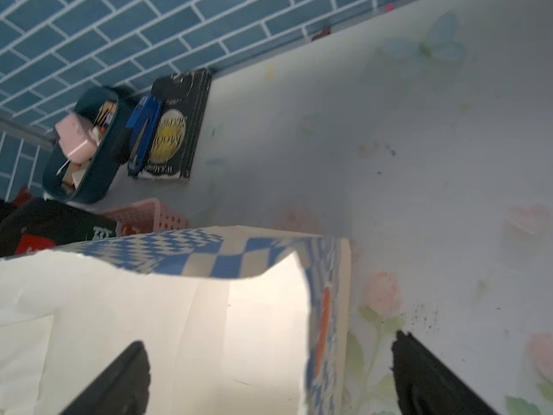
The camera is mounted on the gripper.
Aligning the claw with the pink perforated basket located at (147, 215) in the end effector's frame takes 8.1 in left and 7.0 in down.
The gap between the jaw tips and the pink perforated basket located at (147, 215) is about 17.7 in.
